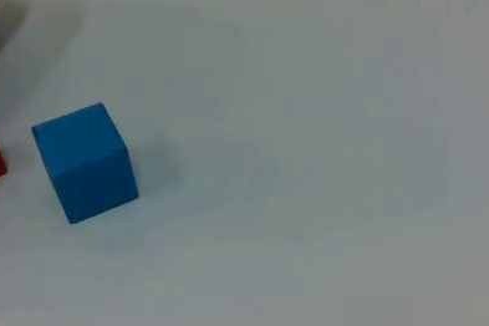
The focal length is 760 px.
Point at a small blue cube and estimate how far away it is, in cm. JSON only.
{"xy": [81, 146], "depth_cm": 47.3}
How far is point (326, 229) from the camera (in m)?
0.482
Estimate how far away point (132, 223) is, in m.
0.494
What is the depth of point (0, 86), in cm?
58.8
